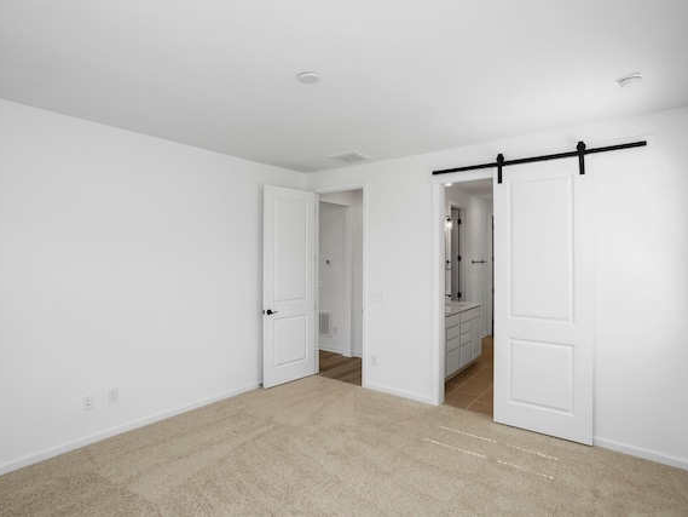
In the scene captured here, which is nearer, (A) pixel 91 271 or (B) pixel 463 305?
(A) pixel 91 271

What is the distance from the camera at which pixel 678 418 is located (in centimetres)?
289

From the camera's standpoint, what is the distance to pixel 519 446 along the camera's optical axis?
10.4ft

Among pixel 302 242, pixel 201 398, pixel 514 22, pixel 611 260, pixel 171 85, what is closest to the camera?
pixel 514 22

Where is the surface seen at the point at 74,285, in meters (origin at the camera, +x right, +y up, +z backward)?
(-2.07, -0.20, -3.12)

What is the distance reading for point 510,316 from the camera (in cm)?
356

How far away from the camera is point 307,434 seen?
3.36 meters

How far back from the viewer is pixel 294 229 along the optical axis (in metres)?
4.84

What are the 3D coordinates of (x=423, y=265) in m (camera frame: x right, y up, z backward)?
(0.82, -0.07, -4.18)

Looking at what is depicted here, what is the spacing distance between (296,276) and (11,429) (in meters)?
2.86

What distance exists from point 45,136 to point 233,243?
73.1 inches

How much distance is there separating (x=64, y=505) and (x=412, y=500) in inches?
81.4

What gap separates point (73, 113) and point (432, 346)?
3688 mm

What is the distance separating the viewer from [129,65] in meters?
2.30

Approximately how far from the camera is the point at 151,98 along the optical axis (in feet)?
9.07

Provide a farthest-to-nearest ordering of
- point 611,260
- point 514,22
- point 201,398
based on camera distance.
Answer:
point 201,398, point 611,260, point 514,22

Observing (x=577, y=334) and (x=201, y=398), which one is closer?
(x=577, y=334)

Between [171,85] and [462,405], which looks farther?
[462,405]

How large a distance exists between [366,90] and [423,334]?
8.31 ft

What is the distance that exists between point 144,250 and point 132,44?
1937 mm

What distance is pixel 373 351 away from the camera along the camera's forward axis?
454 cm

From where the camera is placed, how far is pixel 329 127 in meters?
3.35

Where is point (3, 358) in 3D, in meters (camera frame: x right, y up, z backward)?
(-2.32, -0.68, -2.77)
